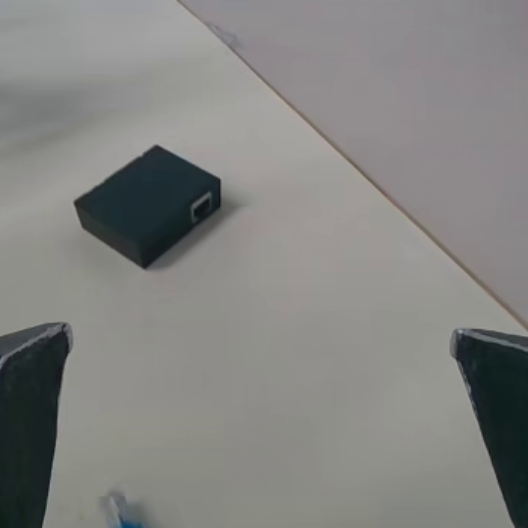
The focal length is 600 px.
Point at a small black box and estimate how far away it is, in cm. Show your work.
Location: (159, 196)
Opposite edges: (102, 240), (195, 166)
Span in the image = √((195 - 102)² + (240 - 166)²) = 119 px
True span ≈ 5.7 cm
Depth = focal length × true span / span in the image = 600 × 5.7 / 119 = 28.7 cm
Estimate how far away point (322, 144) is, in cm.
32.0
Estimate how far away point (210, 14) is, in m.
0.413
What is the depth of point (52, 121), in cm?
33.0
